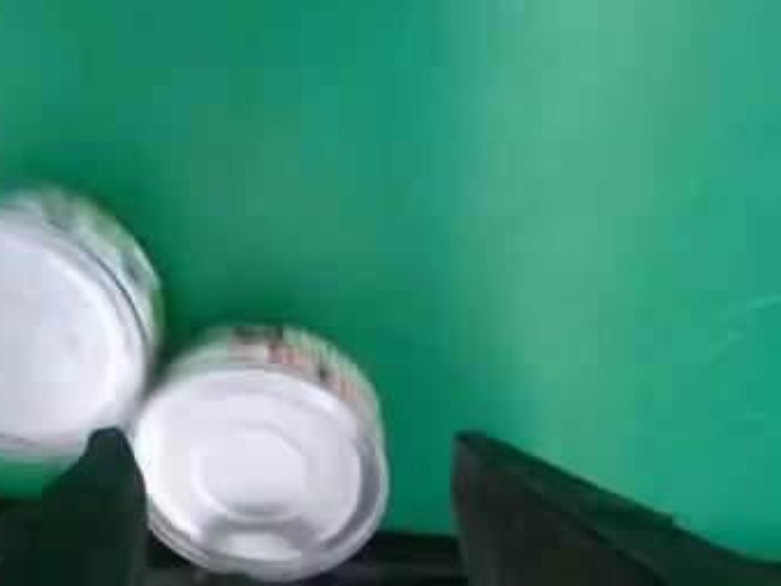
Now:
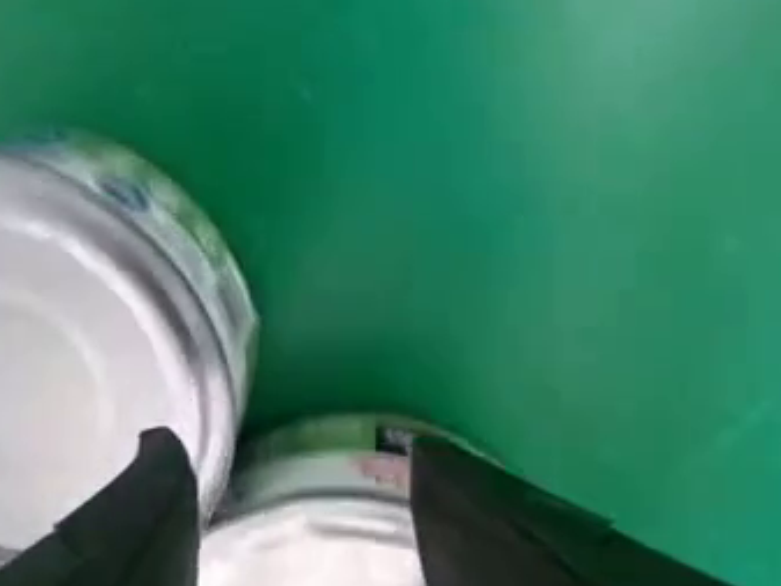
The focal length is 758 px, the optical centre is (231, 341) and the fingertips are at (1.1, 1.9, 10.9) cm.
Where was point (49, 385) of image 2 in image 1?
[43, 340]
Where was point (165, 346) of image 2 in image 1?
[103, 309]
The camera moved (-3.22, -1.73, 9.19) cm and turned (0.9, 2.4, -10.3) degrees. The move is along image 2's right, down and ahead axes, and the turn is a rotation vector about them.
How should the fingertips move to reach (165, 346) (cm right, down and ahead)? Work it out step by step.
In image 1: (103, 309)
Lens distortion: small
Without the rotation = (103, 309) rotated by (-0.9, -2.4, 10.3) degrees = (77, 295)
Shift in x = 77 - 165 = -88 px
Pixels from centre = 77 - 231 = -154 px
Depth = (focal length * move right - pixels from centre * move ahead) / shift = (758 * (-3.22) - (-154) * 9.19) / (-88) = (-2440.76 - (-1415.26)) / (-88) = -1025.5 / (-88) = 11.7 cm
Right of the camera = (x - centre x) * depth / focal length = (165 - 231) * 11.7 / 758 = -1.0 cm
Down from the camera = (y - centre y) * depth / focal length = (346 - 341) * 11.7 / 758 = 0.1 cm
From the fingertips = (right, down, depth) - fingertips = (-1.0, 0.1, 11.7) - (1.1, 1.9, 10.9) = (-2.1, -1.8, 0.8) cm
If I closed now, would that point be between the fingertips? maybe
